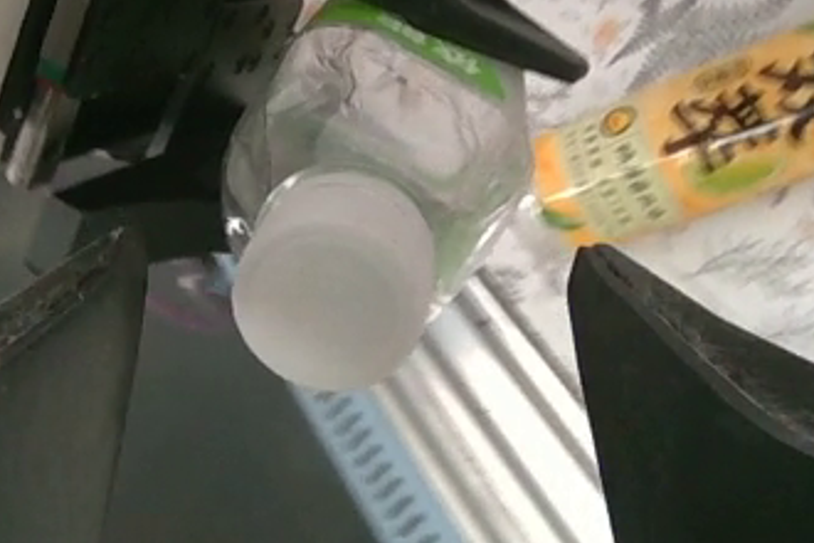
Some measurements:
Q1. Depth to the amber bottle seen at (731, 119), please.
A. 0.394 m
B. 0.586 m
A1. A

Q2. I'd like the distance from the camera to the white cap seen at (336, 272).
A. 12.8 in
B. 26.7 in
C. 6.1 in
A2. C

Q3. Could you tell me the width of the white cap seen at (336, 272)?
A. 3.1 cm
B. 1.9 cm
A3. A

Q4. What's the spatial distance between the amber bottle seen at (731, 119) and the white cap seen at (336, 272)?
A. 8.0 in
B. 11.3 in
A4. B

